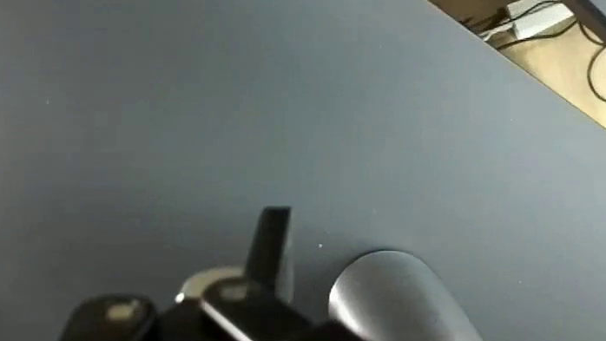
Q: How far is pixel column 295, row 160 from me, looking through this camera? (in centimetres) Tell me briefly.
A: Pixel column 295, row 160 is at a depth of 50.9 cm.
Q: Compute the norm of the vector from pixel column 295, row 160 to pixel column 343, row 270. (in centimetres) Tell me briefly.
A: The estimated distance from pixel column 343, row 270 to pixel column 295, row 160 is 9.8 cm.
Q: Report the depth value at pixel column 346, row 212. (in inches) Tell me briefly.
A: From where the picture was taken, pixel column 346, row 212 is about 20.3 in away.
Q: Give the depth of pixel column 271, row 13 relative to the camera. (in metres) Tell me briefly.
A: Pixel column 271, row 13 sits 0.491 m from the camera.
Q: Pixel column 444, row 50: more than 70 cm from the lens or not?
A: no
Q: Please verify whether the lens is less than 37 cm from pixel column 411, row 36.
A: no
